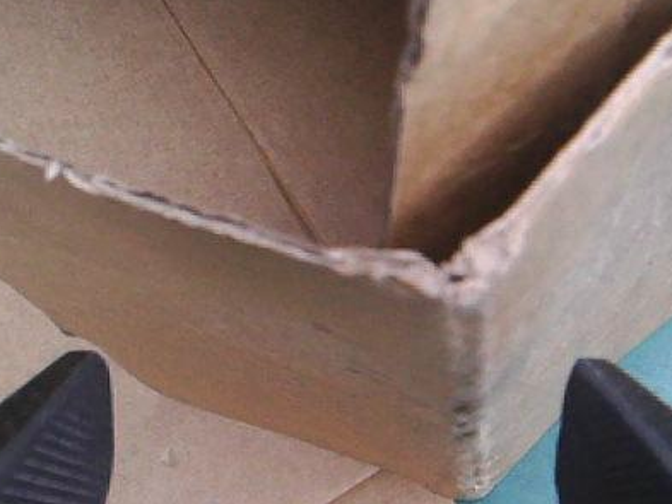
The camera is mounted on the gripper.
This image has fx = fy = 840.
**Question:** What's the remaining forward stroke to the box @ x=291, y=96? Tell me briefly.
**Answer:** Still 198 mm.

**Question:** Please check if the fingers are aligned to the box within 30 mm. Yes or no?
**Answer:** Yes.

